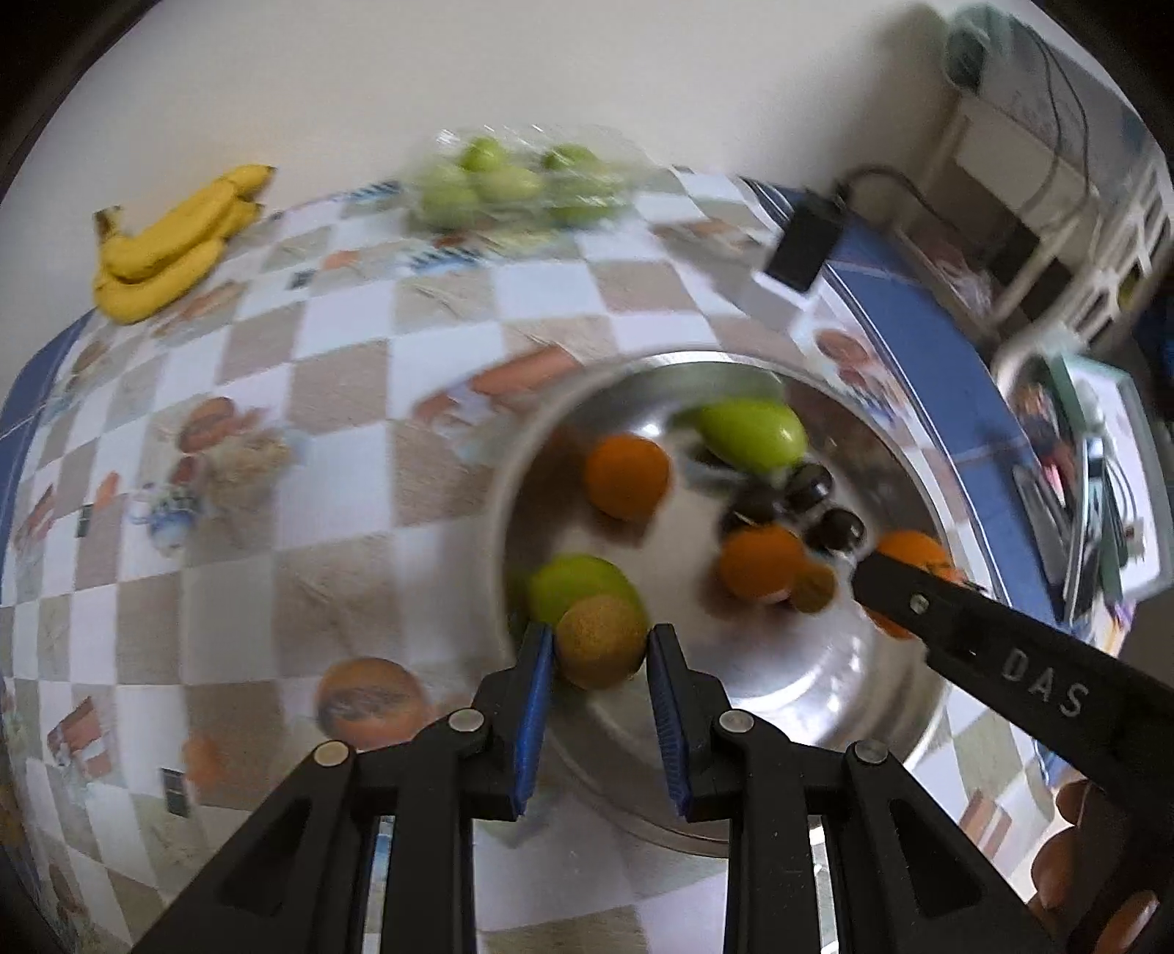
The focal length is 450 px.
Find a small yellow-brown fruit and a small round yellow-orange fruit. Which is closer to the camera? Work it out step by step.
Small yellow-brown fruit: pixel (601, 637), depth ≈ 11.3 cm
Small round yellow-orange fruit: pixel (625, 475), depth ≈ 18.4 cm
Comparison: 11.3 < 18.4
Answer: small yellow-brown fruit
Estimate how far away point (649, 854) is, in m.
0.148
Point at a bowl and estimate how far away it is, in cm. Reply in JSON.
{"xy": [825, 677], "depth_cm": 18.8}
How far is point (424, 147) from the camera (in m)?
0.263
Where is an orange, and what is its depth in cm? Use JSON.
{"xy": [915, 548], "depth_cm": 13.2}
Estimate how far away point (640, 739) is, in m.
0.168
